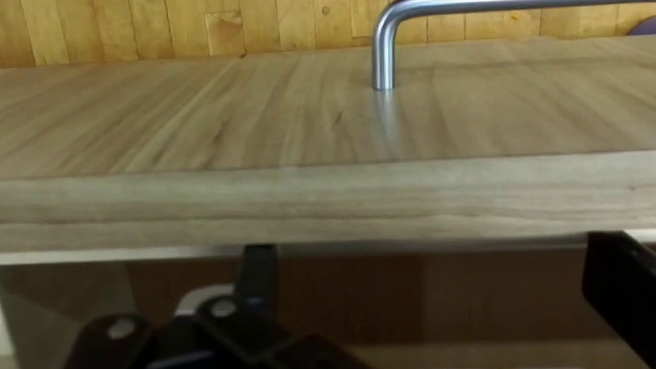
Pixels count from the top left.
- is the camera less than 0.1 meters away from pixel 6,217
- no
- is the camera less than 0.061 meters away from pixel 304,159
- no
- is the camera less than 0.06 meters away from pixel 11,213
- no
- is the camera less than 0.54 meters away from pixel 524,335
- yes
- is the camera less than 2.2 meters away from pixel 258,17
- yes
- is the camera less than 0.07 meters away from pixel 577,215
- no
